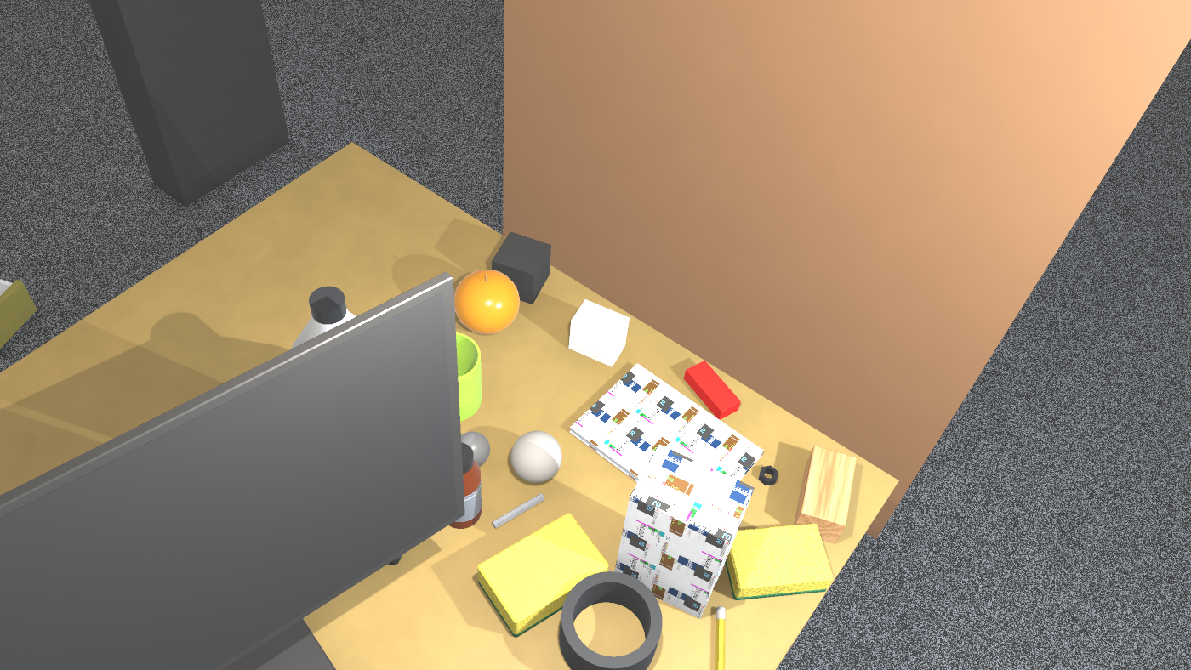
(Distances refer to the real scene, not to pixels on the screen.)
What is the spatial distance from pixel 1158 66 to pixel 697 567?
71.3 centimetres

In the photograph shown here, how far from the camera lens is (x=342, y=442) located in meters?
0.725

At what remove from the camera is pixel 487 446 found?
43.11 inches

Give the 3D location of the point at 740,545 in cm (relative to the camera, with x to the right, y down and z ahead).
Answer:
(15.3, 22.2, 104.2)

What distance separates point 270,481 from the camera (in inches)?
27.51

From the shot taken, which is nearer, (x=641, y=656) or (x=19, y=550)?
(x=19, y=550)

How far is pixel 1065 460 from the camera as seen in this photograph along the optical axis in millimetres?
1988

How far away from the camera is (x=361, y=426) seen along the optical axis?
2.388ft

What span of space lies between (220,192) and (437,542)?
1517 millimetres

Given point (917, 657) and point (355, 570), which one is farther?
point (917, 657)

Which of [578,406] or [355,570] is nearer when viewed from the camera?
[355,570]

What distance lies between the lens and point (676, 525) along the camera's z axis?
0.910 metres

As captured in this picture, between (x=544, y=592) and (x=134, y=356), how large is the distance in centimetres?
57.7

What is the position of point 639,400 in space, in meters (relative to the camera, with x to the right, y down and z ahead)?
(0.052, 0.078, 1.175)

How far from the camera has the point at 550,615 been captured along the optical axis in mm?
1005

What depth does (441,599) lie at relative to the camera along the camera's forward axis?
101.1 centimetres

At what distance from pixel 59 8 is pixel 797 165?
223.8 cm
